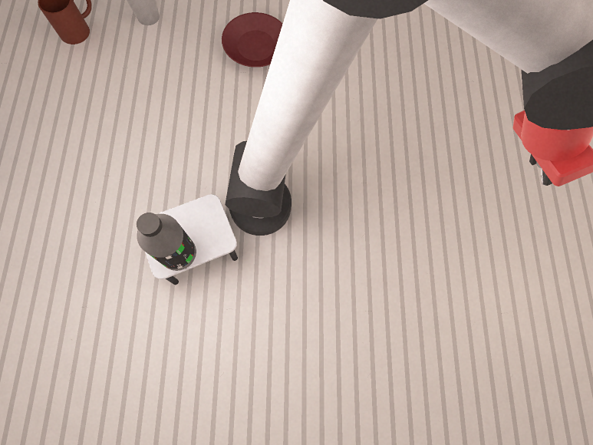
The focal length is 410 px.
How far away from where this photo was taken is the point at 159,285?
0.770 metres

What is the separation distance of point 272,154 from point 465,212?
500 millimetres

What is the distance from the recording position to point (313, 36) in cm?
32.7

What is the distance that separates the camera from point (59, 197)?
0.816 meters

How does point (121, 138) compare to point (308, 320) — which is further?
point (121, 138)

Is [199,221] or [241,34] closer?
[199,221]

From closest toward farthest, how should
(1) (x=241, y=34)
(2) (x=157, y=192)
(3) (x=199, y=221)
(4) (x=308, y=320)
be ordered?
1. (3) (x=199, y=221)
2. (4) (x=308, y=320)
3. (2) (x=157, y=192)
4. (1) (x=241, y=34)

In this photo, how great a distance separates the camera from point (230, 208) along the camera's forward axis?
697mm

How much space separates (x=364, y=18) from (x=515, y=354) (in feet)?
2.298

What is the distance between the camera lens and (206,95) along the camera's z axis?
0.902 m

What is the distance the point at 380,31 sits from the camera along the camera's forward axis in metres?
0.976

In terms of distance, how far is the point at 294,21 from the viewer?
0.330 metres

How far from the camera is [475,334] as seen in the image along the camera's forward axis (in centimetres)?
76.4

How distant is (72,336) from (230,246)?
33.6cm

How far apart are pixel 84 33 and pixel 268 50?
1.366 feet

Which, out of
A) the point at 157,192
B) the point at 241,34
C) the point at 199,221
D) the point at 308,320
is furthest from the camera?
the point at 241,34

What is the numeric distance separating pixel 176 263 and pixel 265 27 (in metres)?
0.622

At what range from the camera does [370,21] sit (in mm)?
314

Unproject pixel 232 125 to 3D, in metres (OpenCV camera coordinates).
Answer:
(-0.140, -0.210, 0.881)

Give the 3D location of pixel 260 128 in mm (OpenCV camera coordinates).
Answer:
(-44, -114, 491)

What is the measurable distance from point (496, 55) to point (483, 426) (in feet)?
2.677

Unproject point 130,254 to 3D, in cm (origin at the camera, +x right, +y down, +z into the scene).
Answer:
(-32.2, 6.2, 78.6)

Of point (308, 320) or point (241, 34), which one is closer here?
point (308, 320)
